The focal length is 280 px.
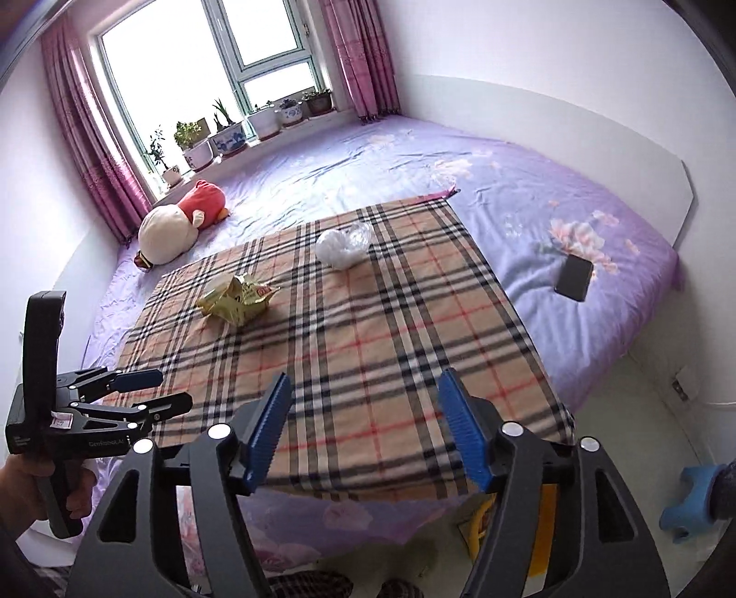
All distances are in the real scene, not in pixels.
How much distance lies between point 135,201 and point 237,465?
1.97 m

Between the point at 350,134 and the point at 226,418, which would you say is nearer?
the point at 226,418

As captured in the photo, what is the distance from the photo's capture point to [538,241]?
25.19 inches

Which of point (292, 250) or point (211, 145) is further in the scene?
point (211, 145)

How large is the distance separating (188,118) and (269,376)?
196.6cm

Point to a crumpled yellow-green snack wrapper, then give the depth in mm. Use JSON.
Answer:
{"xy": [237, 299], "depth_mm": 308}

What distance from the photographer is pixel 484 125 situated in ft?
3.53

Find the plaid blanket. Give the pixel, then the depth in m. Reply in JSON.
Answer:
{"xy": [368, 322], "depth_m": 0.272}

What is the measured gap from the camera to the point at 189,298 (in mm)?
392

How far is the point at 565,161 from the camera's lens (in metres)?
0.79

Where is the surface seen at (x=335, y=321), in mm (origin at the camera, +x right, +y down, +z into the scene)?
(-32, 18, 281)

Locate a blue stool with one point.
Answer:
(690,501)

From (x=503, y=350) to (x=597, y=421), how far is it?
2.594 ft

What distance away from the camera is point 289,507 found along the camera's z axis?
35.8 centimetres

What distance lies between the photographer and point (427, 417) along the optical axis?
0.639 feet

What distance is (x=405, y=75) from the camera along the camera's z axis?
133.6 cm

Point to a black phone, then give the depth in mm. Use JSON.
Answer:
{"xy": [574, 278], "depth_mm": 537}

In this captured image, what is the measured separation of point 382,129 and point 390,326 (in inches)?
64.78

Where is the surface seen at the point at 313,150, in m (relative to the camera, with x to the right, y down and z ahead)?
(-0.324, -0.914, 1.507)

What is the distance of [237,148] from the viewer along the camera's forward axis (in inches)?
58.09

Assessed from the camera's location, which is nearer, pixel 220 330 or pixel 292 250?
pixel 220 330
